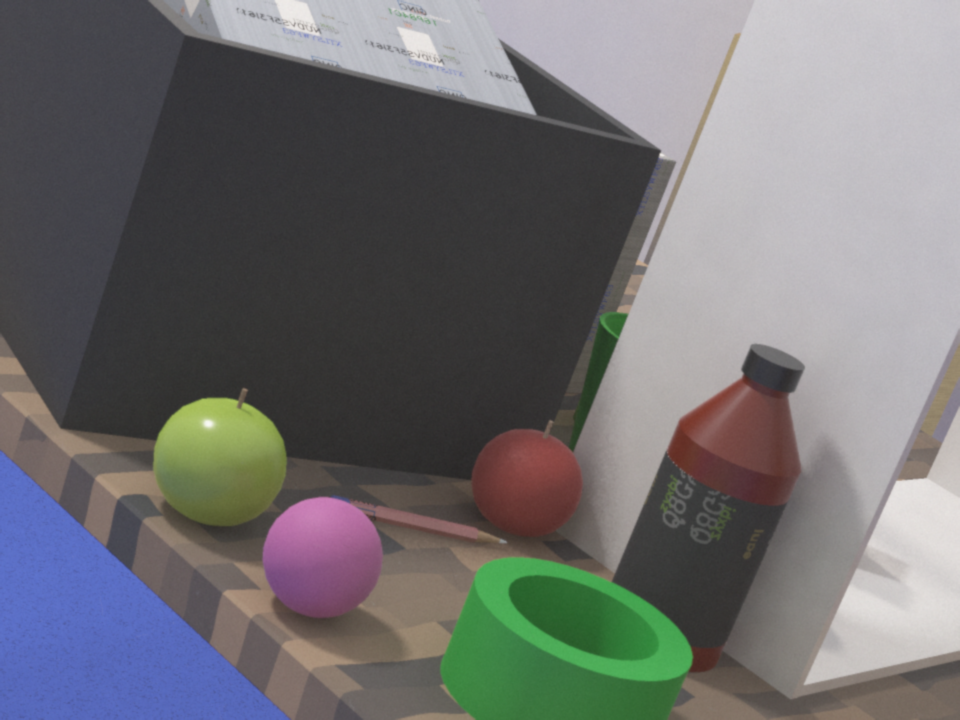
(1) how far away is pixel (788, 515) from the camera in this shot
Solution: 110.3 cm or so.
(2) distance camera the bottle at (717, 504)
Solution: Close to 105.6 cm.
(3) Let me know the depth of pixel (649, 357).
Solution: Looks like 116.3 cm.
